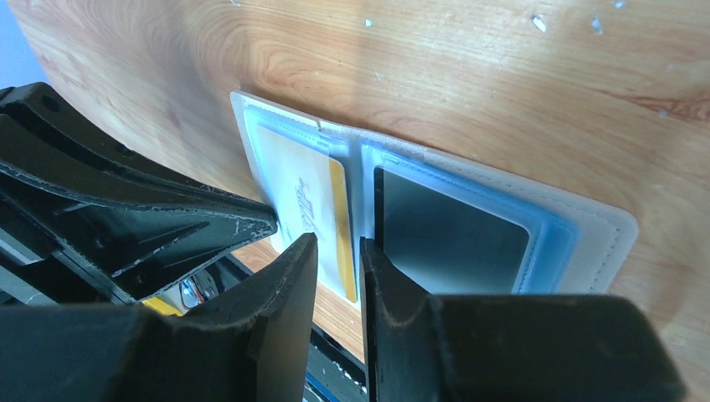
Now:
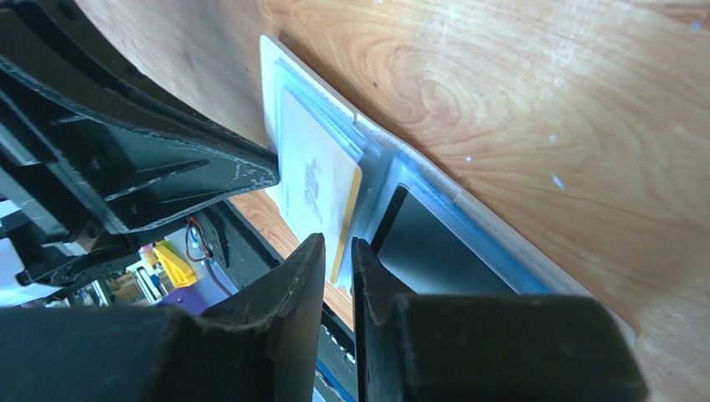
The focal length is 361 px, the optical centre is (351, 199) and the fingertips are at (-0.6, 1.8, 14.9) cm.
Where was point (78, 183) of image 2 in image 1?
[84, 266]
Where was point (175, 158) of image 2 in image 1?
[176, 225]
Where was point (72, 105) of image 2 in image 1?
[76, 196]
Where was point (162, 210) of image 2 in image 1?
[166, 275]
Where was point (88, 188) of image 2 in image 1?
[94, 269]
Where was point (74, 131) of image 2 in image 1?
[76, 216]
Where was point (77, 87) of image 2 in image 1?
[77, 176]
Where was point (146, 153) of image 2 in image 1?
[147, 224]
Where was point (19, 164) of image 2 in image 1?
[22, 264]
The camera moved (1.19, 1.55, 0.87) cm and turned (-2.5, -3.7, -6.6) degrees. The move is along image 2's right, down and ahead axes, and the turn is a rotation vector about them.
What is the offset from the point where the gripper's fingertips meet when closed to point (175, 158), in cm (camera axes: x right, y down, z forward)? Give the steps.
Match in image 1: (176, 225)
Lens distortion: small
Corrected for the turn = (176, 225) rotated by (2.5, 3.7, 6.6) degrees = (203, 190)
Parallax in y = 190 - 158 = 32 px
Pixels from centre = 190 - 199 = -9 px
Depth = (focal length * move down - pixels from centre * move ahead) / parallax = (361 * 1.55 - (-9) * 0.87) / 32 = (559.55 - (-7.83)) / 32 = 567.38 / 32 = 17.7 cm
Right of the camera = (x - centre x) * depth / focal length = (175 - 351) * 17.7 / 361 = -8.6 cm
Down from the camera = (y - centre y) * depth / focal length = (158 - 199) * 17.7 / 361 = -2.0 cm
Offset = (right, down, depth) - fingertips = (-8.6, -2.0, 17.7) - (-0.6, 1.8, 14.9) = (-8.0, -3.8, 2.8) cm
Would closing now pinch that exact spot? no
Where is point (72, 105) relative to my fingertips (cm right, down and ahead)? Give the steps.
Match in image 1: (76, 196)
Lens distortion: small
Corrected for the turn = (76, 196) rotated by (2.5, 3.7, 6.6) degrees = (113, 152)
Parallax in y = 152 - 105 = 47 px
Pixels from centre = 152 - 199 = -47 px
Depth = (focal length * move down - pixels from centre * move ahead) / parallax = (361 * 1.55 - (-47) * 0.87) / 47 = (559.55 - (-40.89)) / 47 = 600.44 / 47 = 12.8 cm
Right of the camera = (x - centre x) * depth / focal length = (72 - 351) * 12.8 / 361 = -9.9 cm
Down from the camera = (y - centre y) * depth / focal length = (105 - 199) * 12.8 / 361 = -3.3 cm
Offset = (right, down, depth) - fingertips = (-9.9, -3.3, 12.8) - (-0.6, 1.8, 14.9) = (-9.3, -5.1, -2.1) cm
Would closing now pinch that exact spot? no
